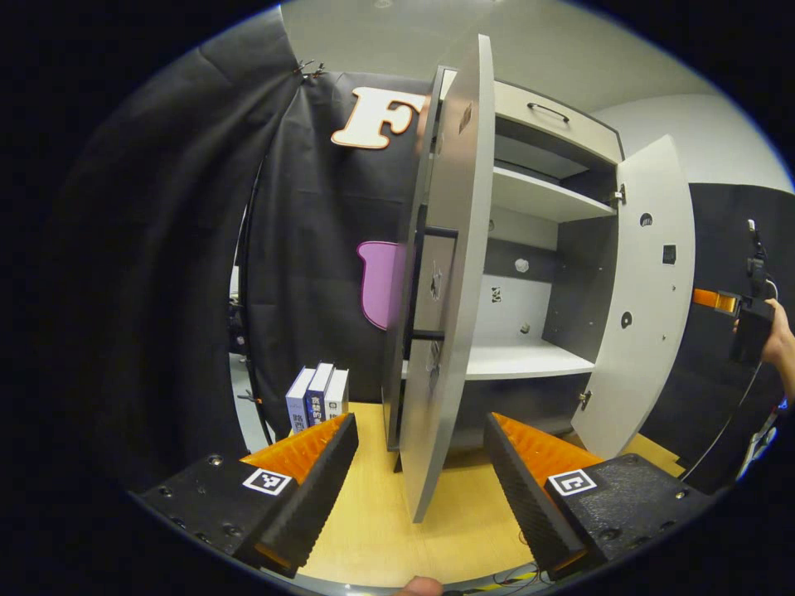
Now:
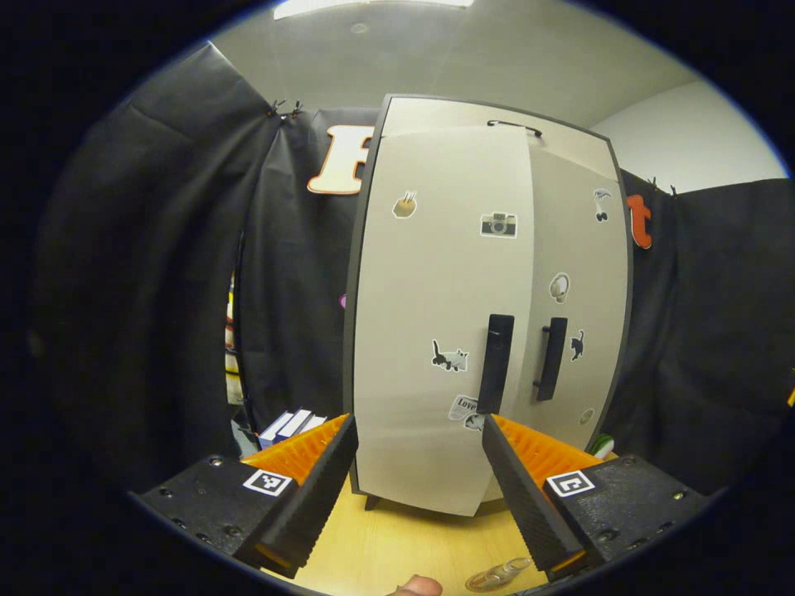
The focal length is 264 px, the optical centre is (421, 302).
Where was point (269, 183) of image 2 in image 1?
[288, 134]
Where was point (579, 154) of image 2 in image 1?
[595, 141]
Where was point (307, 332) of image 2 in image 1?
[321, 284]
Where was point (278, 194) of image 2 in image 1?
[296, 145]
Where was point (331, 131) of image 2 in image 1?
[356, 91]
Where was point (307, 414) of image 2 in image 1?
[330, 368]
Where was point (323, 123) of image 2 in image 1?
[348, 84]
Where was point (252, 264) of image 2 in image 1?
[265, 213]
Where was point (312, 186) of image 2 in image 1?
[336, 138]
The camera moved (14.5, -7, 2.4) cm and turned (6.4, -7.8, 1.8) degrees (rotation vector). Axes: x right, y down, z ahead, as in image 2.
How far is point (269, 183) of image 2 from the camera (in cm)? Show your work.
Match in image 1: (288, 134)
Lens distortion: too large to triangulate
Estimated depth ~ 66.4 cm
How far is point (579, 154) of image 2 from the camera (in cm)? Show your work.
Match in image 1: (595, 141)
Lens distortion: too large to triangulate
Estimated depth ~ 39.5 cm
